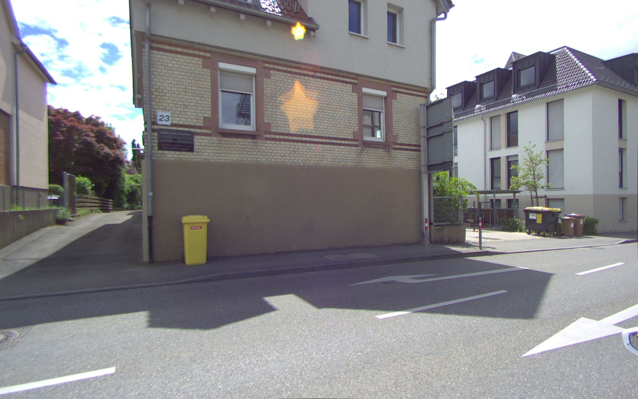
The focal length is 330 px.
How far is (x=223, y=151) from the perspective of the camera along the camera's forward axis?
8433 millimetres

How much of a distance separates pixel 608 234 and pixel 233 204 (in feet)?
56.7

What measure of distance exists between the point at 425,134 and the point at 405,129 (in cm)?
71

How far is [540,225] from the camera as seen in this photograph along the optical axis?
15.9 meters

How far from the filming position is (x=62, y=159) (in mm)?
24165

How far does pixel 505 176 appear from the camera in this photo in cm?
2266

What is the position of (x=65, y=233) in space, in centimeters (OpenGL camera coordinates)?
(-778, -94, -994)

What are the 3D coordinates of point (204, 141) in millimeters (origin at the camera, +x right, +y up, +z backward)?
(-2925, 1467, -8213)

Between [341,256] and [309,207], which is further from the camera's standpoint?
[309,207]

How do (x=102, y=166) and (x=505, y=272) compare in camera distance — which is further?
(x=102, y=166)

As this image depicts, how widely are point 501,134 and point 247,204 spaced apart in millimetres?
20593

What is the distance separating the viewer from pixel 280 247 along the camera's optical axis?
9.03 m

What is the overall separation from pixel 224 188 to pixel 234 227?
1.00 m

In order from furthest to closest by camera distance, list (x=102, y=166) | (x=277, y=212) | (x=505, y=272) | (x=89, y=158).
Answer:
1. (x=89, y=158)
2. (x=102, y=166)
3. (x=277, y=212)
4. (x=505, y=272)

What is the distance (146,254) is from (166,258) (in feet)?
1.47

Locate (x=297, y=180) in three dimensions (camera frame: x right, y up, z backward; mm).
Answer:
(-664, 587, -9284)

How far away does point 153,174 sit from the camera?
760 cm

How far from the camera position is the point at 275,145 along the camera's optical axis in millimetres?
9013

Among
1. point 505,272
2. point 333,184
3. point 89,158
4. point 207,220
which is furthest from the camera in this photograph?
point 89,158

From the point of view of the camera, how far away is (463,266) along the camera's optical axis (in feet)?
24.8

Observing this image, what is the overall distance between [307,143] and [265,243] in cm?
300

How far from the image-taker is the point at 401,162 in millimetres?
11127
